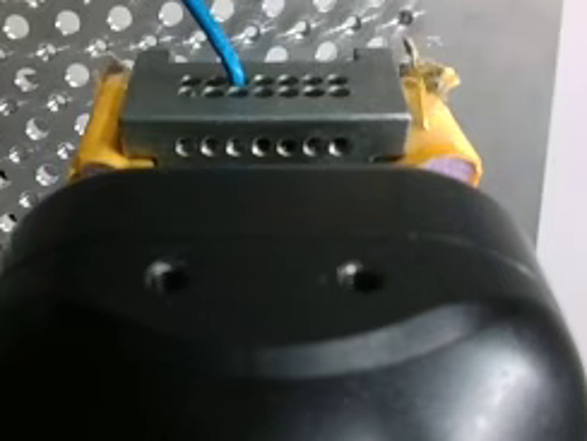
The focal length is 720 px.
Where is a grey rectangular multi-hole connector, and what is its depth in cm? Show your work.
Location: (318, 112)
Edges: (126, 108), (405, 105)
Apparent size = sqrt((405 - 126)**2 + (108 - 105)**2) = 279 px
Real size ~ 4.7 cm
Distance from the camera = focal length * real size / apparent size = 720 * 4.7 / 279 = 12.1 cm
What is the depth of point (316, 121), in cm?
12.0
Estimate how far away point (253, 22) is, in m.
0.284
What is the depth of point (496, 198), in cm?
31.9
